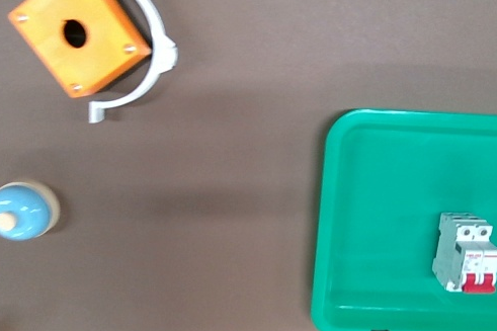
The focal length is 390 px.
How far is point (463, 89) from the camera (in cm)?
39.1
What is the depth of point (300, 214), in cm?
43.5
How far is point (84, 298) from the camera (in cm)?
46.9
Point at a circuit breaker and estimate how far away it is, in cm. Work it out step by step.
Location: (467, 252)
Endpoints: (462, 291), (473, 215)
Span in the image = √((473 - 462)² + (291 - 215)²) = 77 px
True span ≈ 8.1 cm
Distance = focal length · true span / span in the image = 390 · 8.1 / 77 = 41.0 cm
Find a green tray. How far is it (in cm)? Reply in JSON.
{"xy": [379, 144], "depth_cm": 40.9}
